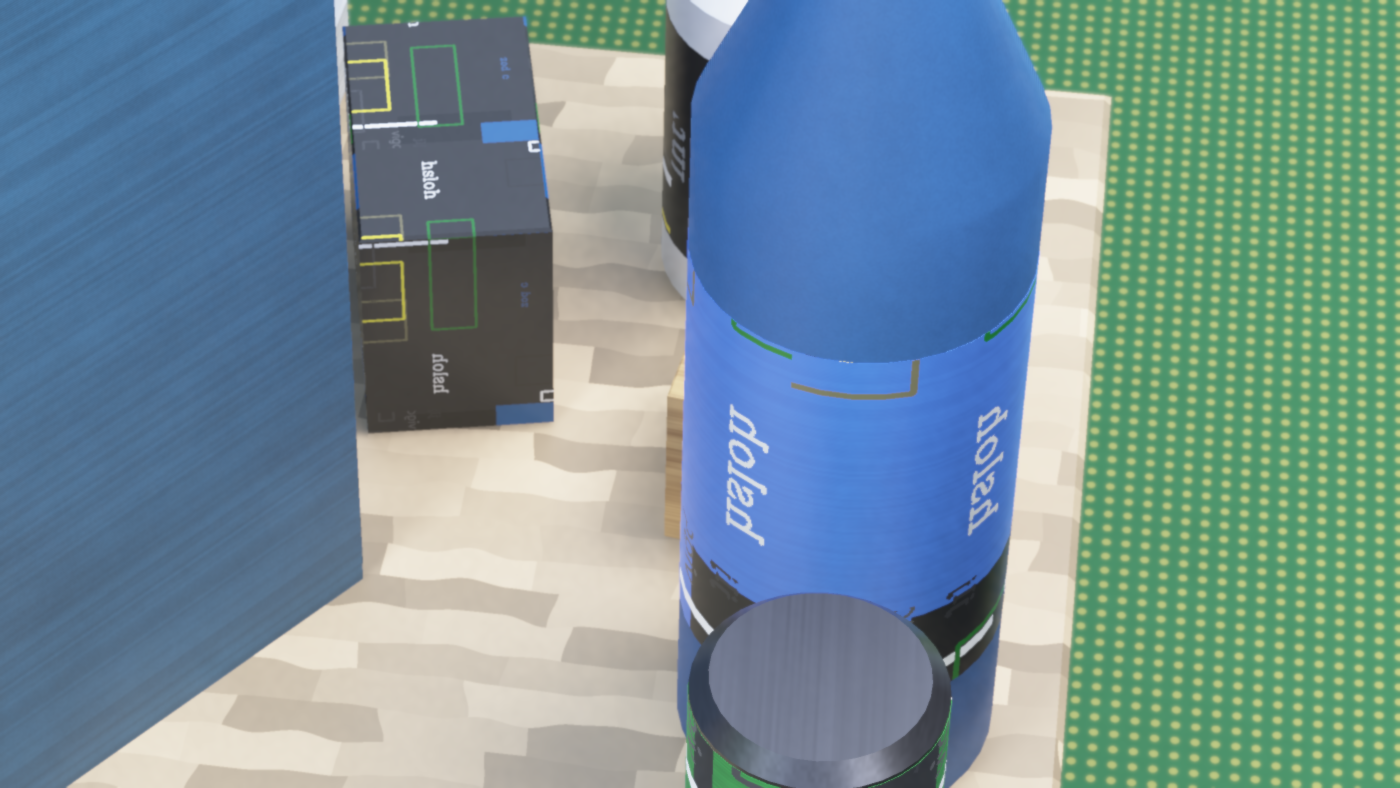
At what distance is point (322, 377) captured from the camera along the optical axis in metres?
1.00

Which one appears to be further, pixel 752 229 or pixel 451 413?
pixel 451 413

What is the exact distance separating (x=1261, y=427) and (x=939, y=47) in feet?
3.86

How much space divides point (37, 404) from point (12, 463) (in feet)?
0.05

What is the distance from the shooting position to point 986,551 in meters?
0.96

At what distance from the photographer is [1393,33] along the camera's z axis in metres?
2.23

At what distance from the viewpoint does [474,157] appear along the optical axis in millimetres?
1069

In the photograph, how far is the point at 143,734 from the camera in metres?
1.02

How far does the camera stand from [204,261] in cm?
94.3

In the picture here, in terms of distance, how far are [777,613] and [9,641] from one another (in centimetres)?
19.3

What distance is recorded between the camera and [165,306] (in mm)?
941

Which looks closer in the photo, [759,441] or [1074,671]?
[759,441]

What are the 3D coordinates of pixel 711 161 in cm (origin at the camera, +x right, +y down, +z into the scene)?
(0.2, -4.8, 89.0)

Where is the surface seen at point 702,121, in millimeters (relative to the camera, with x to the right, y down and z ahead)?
(1, -57, 895)

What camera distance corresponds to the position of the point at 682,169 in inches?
43.42

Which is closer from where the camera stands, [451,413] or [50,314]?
[50,314]

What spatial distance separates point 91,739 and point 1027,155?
0.901 ft

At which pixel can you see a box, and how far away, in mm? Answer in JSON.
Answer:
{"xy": [449, 224], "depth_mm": 1051}
